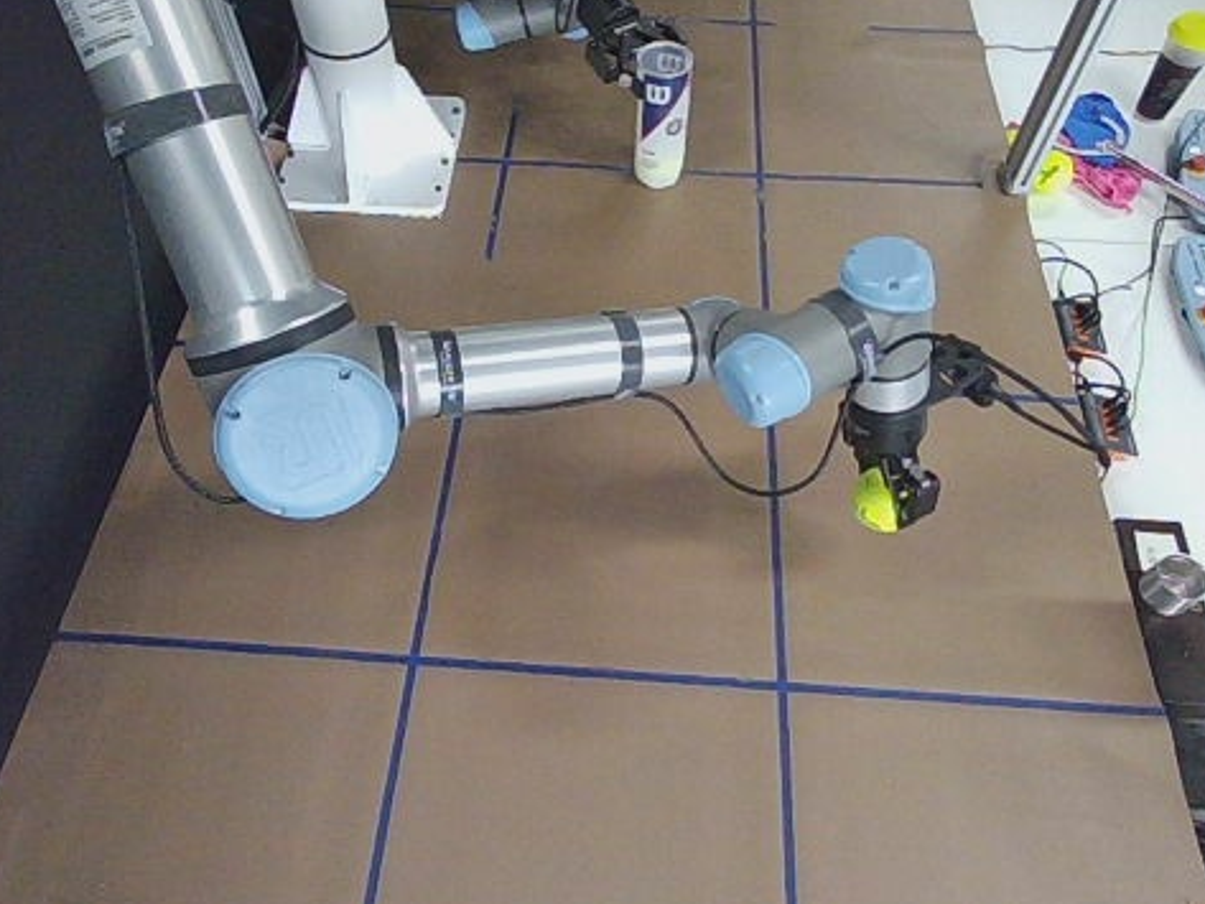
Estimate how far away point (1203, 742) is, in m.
1.04
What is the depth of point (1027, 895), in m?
0.89
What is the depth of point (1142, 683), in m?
1.01
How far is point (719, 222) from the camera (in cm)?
141.0
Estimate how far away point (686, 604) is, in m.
1.06
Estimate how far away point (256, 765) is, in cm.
96.1
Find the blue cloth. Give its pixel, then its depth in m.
(1096, 120), 1.689 m
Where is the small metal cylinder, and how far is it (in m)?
(1170, 586), 1.080 m
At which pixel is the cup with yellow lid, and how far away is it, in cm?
(1190, 36), 156.2 cm
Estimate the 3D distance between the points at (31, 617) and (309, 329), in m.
0.80
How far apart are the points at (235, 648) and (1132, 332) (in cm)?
131.9
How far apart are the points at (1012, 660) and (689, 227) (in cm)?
72.7
